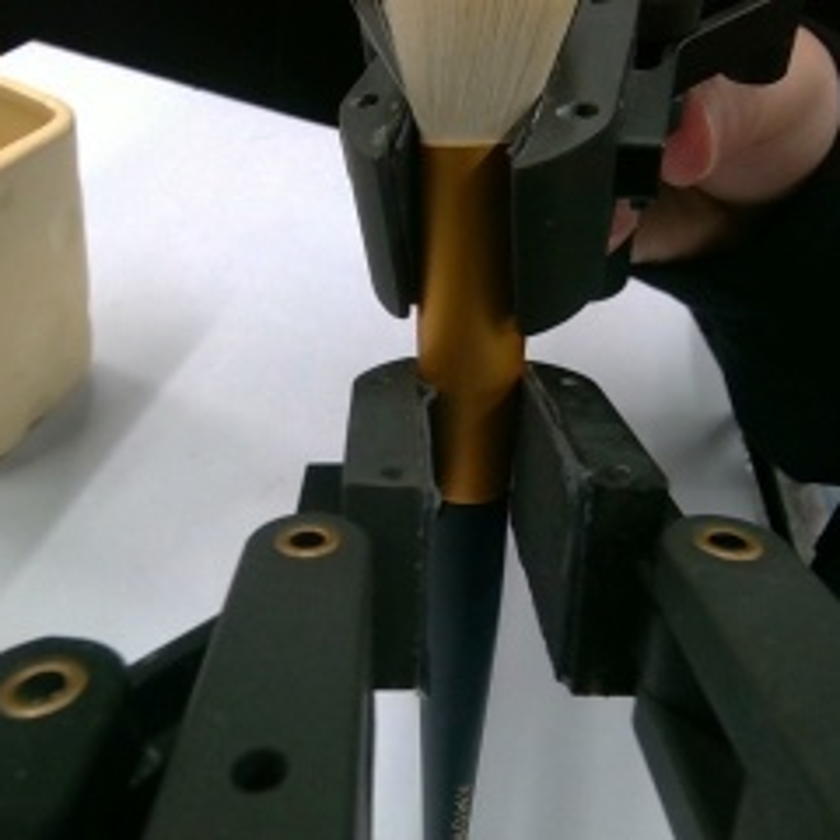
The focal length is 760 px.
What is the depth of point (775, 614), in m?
0.06
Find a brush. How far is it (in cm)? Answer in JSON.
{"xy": [477, 47], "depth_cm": 7.9}
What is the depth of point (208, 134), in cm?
48.1
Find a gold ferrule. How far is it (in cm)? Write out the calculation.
Pixel: (470, 344)
Edge pixels: (470, 148), (470, 502)
Apparent size = 502 − 148 = 354 px
Physical size ≈ 4.2 cm
Depth = focal length × physical size ÷ apparent size = 760 × 4.2 ÷ 354 = 9.0 cm
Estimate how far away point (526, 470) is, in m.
0.09
